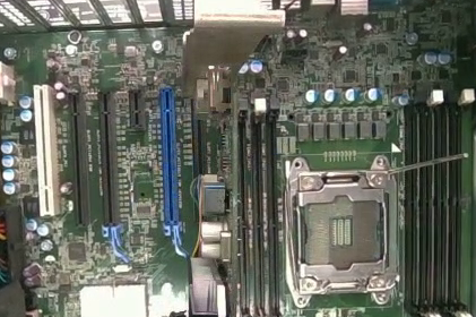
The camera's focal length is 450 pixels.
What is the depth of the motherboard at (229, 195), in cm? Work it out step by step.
Real size ≈ 31.5 cm
Endpoints: (10, 195), (470, 197)
Size in the image = √((470 − 10)² + (197 − 195)²) = 460 px
Distance = focal length × real size ÷ size in the image = 450 × 31.5 ÷ 460 = 30.8 cm
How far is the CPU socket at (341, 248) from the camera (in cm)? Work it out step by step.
Real size ≈ 8.3 cm
Endpoints: (339, 171), (343, 292)
Size in the image = √((343 − 339)² + (292 − 171)²) = 121 px
Distance = focal length × real size ÷ size in the image = 450 × 8.3 ÷ 121 = 30.9 cm
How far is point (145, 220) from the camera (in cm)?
30.6
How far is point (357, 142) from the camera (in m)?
0.301
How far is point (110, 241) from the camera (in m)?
0.307
